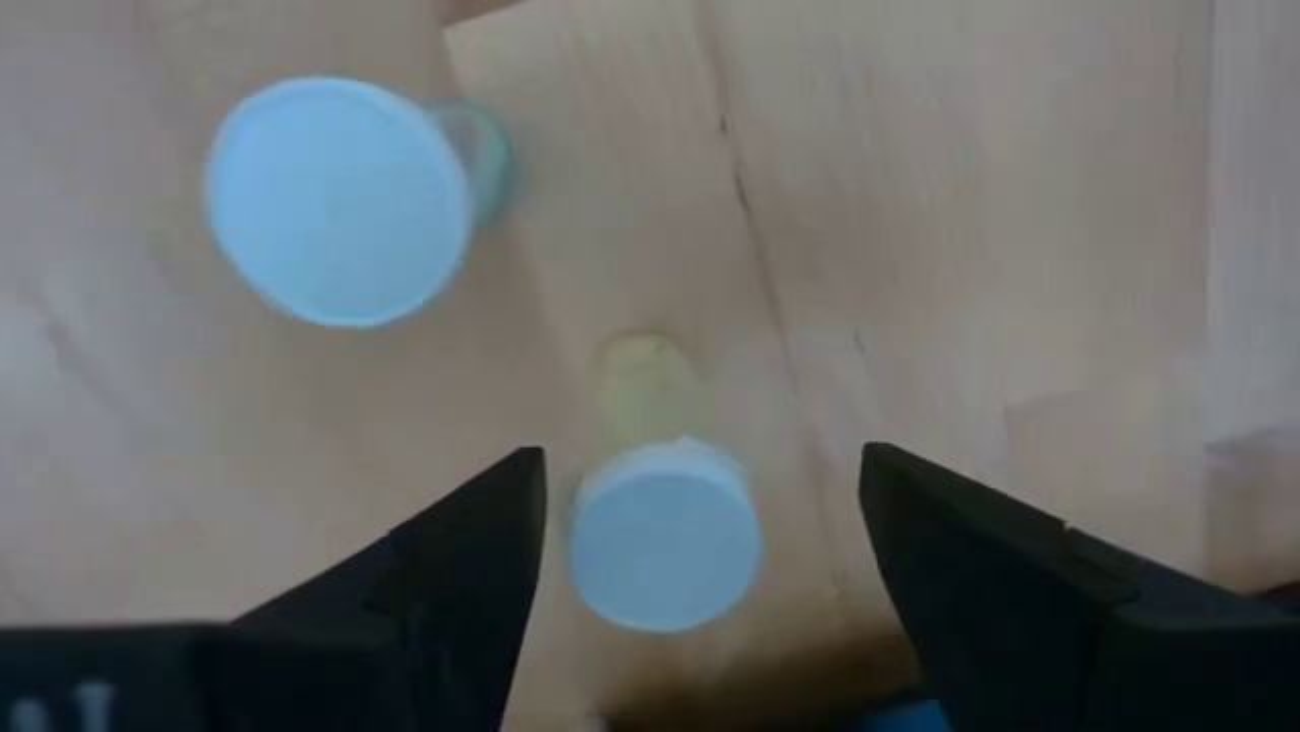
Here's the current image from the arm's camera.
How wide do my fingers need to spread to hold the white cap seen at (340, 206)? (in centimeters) 2.6 centimeters.
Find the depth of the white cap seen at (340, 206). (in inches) 2.6 inches.
